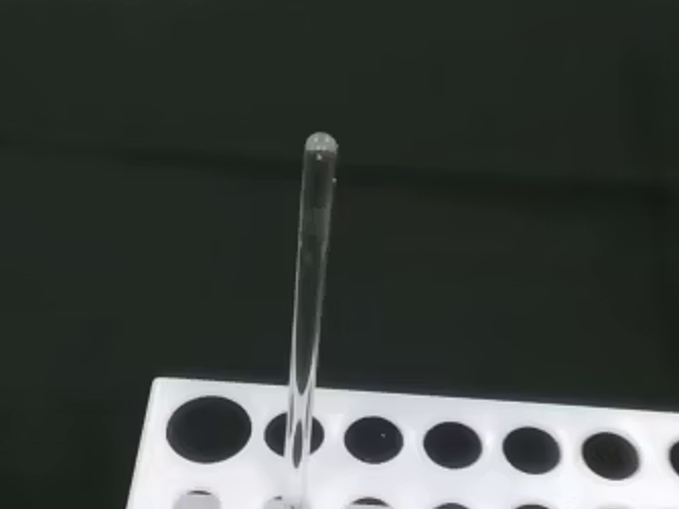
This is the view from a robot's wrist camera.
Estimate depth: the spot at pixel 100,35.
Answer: 72.7 cm.
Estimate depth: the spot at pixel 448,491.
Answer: 42.7 cm.
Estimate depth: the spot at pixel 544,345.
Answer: 58.5 cm.
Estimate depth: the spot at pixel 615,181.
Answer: 66.4 cm.
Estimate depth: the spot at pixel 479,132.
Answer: 68.6 cm.
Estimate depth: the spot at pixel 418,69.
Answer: 72.1 cm.
